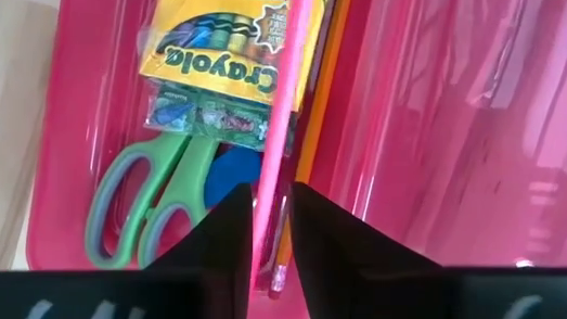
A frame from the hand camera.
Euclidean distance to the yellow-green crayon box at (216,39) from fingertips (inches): 3
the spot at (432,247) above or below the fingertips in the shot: below
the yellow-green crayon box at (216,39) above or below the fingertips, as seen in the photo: above
